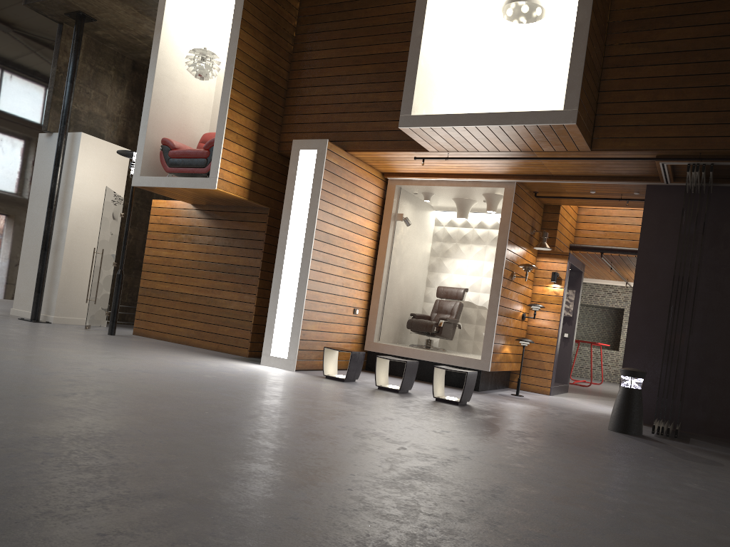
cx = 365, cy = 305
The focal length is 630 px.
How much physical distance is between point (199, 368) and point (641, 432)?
4864mm

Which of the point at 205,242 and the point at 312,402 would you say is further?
the point at 205,242

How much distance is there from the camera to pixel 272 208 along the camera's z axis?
9354 millimetres

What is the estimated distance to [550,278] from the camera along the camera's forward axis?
1021 centimetres

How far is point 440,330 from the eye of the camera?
32.6ft

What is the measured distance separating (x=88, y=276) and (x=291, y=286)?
4.55m

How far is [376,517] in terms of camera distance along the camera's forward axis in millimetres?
2709

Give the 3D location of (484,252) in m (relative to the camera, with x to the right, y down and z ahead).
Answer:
(2.03, -0.89, 10.73)

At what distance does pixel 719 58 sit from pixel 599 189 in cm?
248

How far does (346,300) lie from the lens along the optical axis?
9.20m

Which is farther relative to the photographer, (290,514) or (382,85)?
(382,85)

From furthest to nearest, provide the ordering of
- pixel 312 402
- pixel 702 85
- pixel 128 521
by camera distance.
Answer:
1. pixel 702 85
2. pixel 312 402
3. pixel 128 521

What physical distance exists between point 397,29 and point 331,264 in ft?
10.8

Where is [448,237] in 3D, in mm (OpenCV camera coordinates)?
(1454, -1183, 11053)

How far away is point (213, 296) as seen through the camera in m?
9.67

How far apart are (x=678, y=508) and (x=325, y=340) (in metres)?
5.74

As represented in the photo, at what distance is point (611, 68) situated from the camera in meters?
7.13

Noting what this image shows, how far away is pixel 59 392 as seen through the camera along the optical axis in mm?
4533

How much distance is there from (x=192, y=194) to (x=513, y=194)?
4.55 metres

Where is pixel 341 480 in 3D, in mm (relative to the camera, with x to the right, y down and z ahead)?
(-119, 898, 3229)

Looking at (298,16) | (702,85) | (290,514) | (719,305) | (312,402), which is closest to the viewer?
(290,514)

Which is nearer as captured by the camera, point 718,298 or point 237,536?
point 237,536

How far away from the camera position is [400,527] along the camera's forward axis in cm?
262
